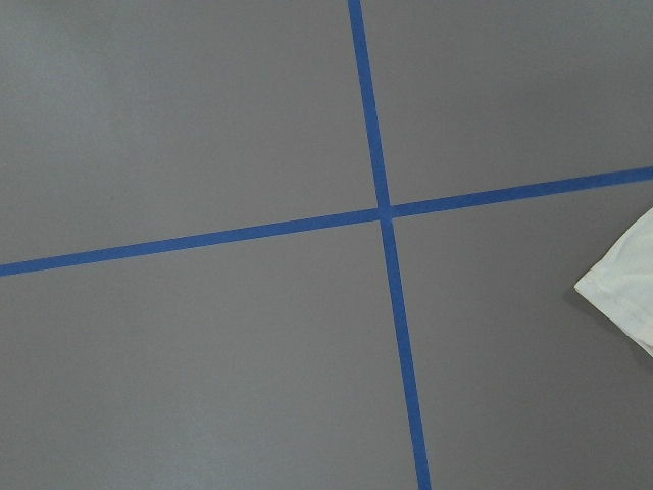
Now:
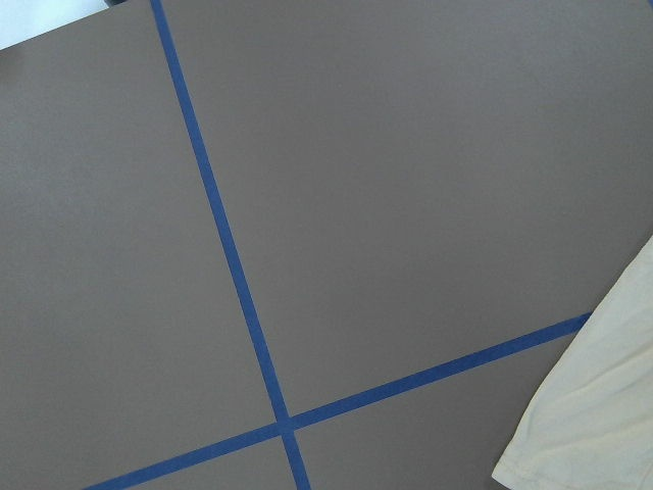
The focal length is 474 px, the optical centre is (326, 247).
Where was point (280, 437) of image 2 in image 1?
[378, 221]
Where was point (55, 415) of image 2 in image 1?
[169, 167]
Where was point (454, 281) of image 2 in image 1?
[580, 103]
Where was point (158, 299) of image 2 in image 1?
[280, 74]
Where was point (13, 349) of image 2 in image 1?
[134, 100]
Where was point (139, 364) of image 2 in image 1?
[254, 133]
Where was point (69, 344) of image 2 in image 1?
[189, 103]
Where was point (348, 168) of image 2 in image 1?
out of view
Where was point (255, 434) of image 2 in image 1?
[355, 215]
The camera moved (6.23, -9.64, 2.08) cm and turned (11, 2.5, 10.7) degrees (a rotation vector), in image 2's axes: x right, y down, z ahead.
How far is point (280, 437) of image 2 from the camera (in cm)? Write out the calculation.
Same point in image 1: (378, 221)
Lens distortion: small
With the camera's turn undone = (378, 221) rotated by (-11, -2.5, -10.7) degrees = (360, 304)
Shift in y = 304 - 437 = -133 px
Pixels from centre = 304 - 247 = 57 px
Depth = (focal length · move down - pixels from centre · move ahead) / shift = (474 · (-9.64) - 57 · 2.08) / (-133) = (-4569.36 - 118.56) / (-133) = -4687.92 / (-133) = 35.2 cm
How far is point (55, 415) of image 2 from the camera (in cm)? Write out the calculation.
Same point in image 1: (169, 167)
Lens distortion: small
With the camera's turn undone = (169, 167) rotated by (-11, -2.5, -10.7) degrees = (143, 290)
Shift in y = 290 - 415 = -125 px
Pixels from centre = 290 - 247 = 43 px
Depth = (focal length · move down - pixels from centre · move ahead) / shift = (474 · (-9.64) - 43 · 2.08) / (-125) = (-4569.36 - 89.44) / (-125) = -4658.8 / (-125) = 37.3 cm
